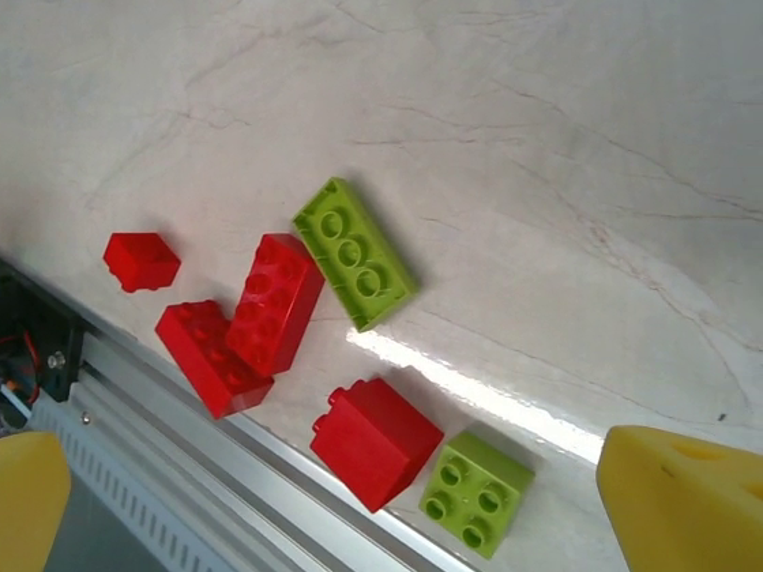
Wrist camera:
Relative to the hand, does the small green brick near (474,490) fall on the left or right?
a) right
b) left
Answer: a) right
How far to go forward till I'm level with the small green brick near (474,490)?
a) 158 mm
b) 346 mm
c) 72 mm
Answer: c) 72 mm
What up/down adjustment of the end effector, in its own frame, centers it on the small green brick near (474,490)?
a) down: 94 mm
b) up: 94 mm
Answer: a) down: 94 mm
